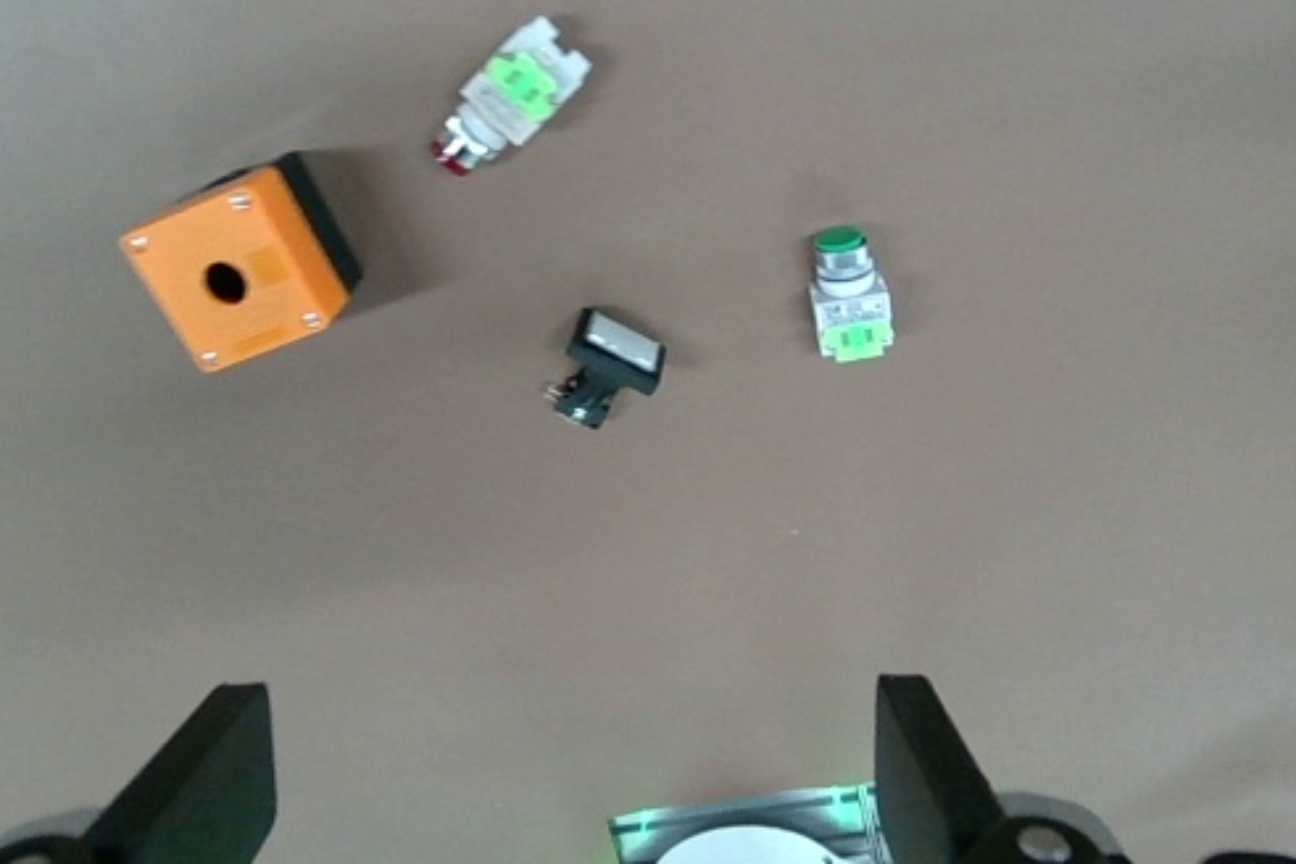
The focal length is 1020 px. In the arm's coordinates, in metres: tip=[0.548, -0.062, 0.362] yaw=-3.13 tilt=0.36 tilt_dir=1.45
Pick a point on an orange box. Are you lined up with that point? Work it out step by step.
Orange box: pixel (248, 267)
Spot straight below the gripper: (657, 111)
Offset right in the image: about -0.190 m
Offset up in the image: about -0.055 m
Image right, in the arm's axes = (cos(yaw), sin(yaw)) = (cos(-3.13), sin(-3.13)) = (-1.000, -0.012)
Image up, in the arm's axes = (-sin(yaw), cos(yaw)) = (0.012, -1.000)
Move = offset right * image right + offset up * image up = -0.190 * (-1.000, -0.012) + (-0.055) * (0.012, -1.000) = (0.189, 0.057) m
Target = tip + move = (0.548, -0.062) + (0.189, 0.057) = (0.737, -0.005) m
Length of the move = sqrt(0.189^2 + 0.057^2) = 0.197 m
Lined up (within 0.02 m)? 0.197 >= 0.02, so no
